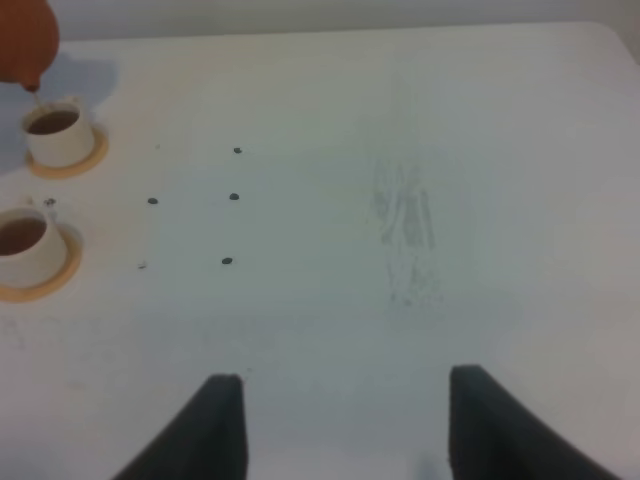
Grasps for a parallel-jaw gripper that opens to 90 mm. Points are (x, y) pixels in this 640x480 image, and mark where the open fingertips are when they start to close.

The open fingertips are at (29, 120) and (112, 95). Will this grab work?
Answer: No

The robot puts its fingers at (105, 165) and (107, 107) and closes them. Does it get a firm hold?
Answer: No

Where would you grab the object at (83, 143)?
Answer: [[17, 155], [105, 127]]

